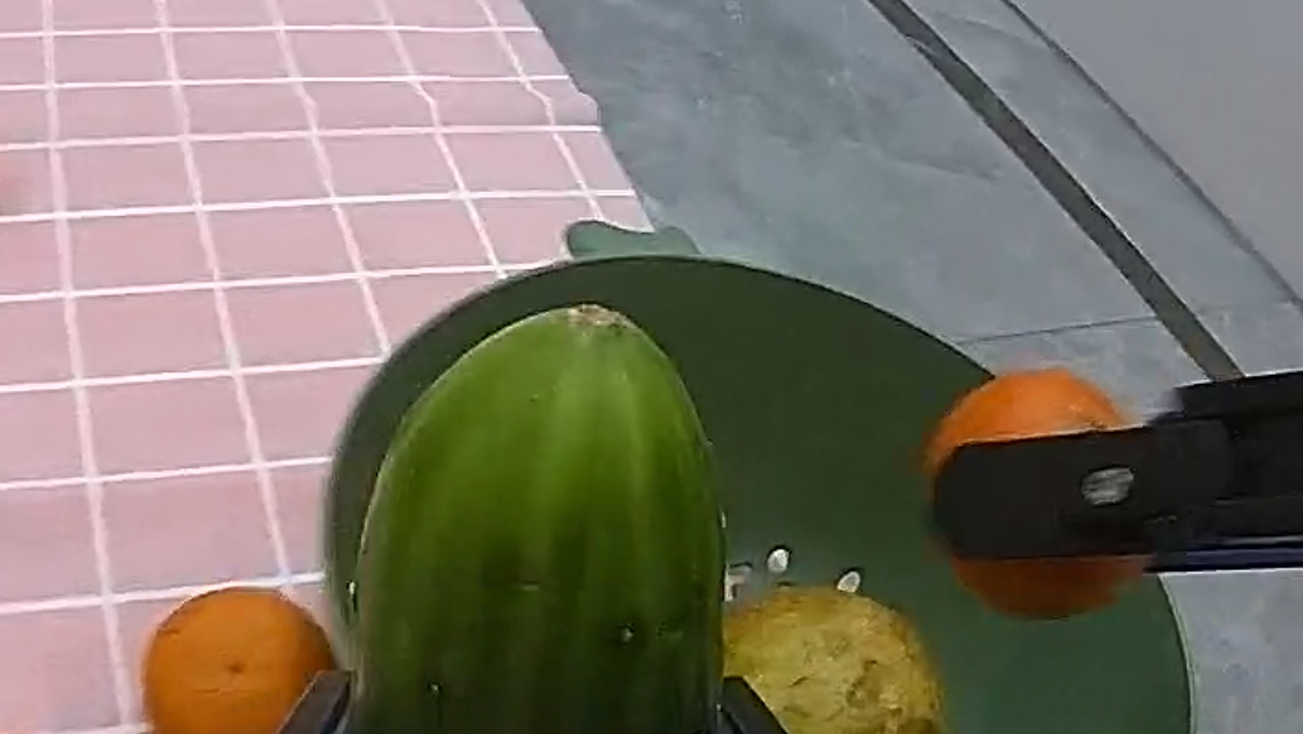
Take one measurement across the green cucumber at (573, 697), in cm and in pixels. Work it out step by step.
Physical size: about 3.1 cm
Edges: (354, 686), (713, 705)
Size in pixels = sqrt((713 - 354)^2 + (705 - 686)^2) = 360 px
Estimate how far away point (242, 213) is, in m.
0.455
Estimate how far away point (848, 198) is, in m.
1.311
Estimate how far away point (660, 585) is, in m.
0.105
